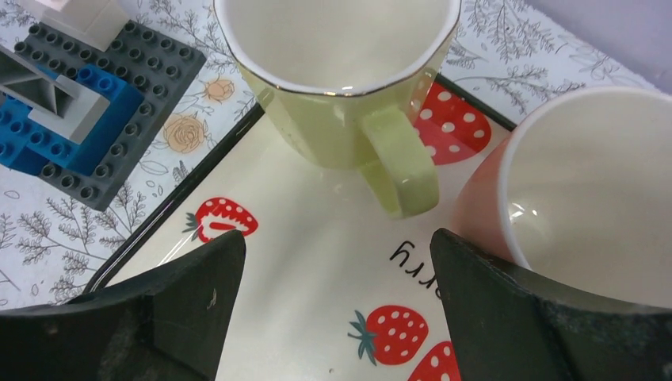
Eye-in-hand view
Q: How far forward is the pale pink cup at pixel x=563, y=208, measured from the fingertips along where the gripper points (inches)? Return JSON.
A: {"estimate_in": 1.0}
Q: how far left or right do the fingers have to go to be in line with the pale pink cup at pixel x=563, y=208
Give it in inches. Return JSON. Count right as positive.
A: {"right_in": 4.6}
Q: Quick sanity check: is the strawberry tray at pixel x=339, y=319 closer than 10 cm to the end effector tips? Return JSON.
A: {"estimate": true}
